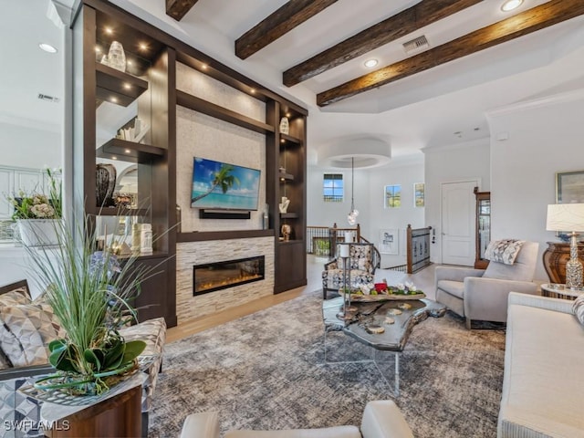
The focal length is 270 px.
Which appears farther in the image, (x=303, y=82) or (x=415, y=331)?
(x=303, y=82)

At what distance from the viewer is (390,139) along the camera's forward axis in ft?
22.5

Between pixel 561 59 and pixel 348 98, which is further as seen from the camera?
pixel 348 98

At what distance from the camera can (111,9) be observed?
2.72m

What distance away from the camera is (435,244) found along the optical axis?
748 cm

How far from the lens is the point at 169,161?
127 inches

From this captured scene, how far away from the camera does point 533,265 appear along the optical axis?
3.17 meters

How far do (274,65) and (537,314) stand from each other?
432 centimetres

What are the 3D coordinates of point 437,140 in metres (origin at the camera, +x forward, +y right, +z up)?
(6.77, 3.59, 1.95)

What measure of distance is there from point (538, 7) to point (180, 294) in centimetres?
520

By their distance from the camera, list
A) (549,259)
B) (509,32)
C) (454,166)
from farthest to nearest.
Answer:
(454,166) → (549,259) → (509,32)

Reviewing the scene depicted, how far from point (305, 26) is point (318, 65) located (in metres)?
0.64

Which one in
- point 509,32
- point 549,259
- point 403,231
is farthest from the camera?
point 403,231

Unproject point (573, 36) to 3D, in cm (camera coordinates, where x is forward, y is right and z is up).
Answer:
(330, 339, 220)

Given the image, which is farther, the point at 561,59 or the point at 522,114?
the point at 522,114

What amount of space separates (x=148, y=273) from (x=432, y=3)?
415cm

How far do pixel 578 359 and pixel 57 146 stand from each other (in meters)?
7.99

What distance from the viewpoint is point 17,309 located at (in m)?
1.37

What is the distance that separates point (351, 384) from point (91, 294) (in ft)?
6.17

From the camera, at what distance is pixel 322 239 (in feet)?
34.4

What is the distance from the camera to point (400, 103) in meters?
4.88

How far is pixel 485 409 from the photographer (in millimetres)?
1752

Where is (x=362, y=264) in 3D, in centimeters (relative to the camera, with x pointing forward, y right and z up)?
(464, 120, -76)
